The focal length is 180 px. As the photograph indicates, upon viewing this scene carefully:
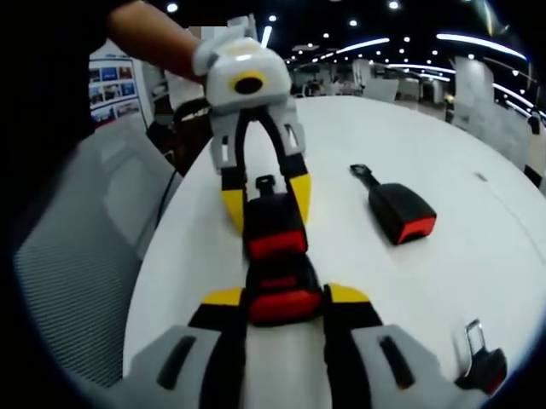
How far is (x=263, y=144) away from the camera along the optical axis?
406 mm

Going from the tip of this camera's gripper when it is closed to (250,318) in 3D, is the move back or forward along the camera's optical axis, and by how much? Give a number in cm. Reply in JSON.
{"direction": "back", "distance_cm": 2.8}

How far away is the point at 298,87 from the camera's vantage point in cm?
483.2

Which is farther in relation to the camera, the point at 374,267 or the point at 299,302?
the point at 374,267

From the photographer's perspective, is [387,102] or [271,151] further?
[387,102]

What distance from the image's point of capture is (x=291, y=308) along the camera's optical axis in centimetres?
9.7

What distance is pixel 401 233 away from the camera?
4.97 inches

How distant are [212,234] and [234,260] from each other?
49 millimetres

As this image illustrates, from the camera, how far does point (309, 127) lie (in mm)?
485

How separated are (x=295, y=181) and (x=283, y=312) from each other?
0.380 ft

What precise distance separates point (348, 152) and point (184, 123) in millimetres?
990

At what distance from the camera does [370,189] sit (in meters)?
0.18

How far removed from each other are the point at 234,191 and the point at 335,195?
119 millimetres

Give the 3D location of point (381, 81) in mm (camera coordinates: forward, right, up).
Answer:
(1075, 885, 1101)

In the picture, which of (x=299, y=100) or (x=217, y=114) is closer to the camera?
(x=217, y=114)

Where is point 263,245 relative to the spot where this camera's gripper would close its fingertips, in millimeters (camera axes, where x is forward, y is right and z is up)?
(6, -16, 34)

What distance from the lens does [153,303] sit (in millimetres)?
123

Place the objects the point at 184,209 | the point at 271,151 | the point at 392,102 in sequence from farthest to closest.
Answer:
the point at 392,102 → the point at 271,151 → the point at 184,209

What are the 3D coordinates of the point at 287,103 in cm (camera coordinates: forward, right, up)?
(16.3, 0.8, 10.8)

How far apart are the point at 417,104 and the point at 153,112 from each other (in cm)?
638.1

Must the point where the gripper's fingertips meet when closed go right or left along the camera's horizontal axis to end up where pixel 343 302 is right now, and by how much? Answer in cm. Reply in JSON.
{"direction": "right", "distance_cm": 3.1}

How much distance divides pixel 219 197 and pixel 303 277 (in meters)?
0.18

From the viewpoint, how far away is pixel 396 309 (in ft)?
0.31

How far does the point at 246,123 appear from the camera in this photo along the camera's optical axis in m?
0.18

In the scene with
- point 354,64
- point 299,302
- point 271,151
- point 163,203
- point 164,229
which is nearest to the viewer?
point 299,302

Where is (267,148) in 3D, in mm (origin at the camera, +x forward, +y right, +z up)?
(378, -26, 130)

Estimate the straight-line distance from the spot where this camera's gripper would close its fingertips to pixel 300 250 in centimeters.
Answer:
3.3
